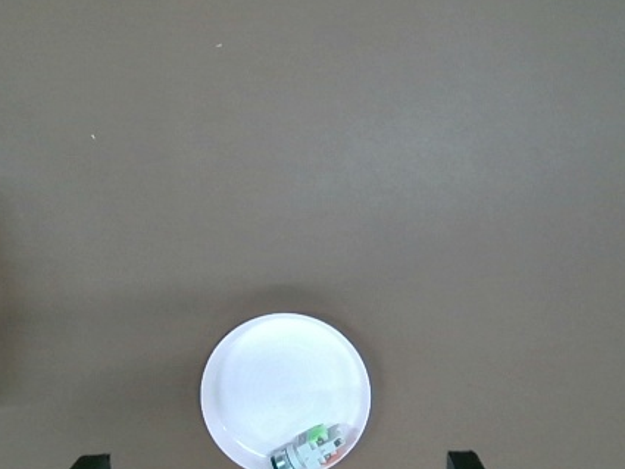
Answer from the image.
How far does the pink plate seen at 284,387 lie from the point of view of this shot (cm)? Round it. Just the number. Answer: 62
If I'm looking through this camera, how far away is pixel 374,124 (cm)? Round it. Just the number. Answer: 61
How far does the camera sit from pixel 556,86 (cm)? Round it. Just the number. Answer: 61
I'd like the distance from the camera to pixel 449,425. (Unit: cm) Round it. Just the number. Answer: 62
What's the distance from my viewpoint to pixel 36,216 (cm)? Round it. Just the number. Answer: 62
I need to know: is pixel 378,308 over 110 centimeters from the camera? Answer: nope
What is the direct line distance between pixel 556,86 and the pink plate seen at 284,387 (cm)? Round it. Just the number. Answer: 44
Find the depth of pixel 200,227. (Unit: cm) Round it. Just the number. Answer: 62
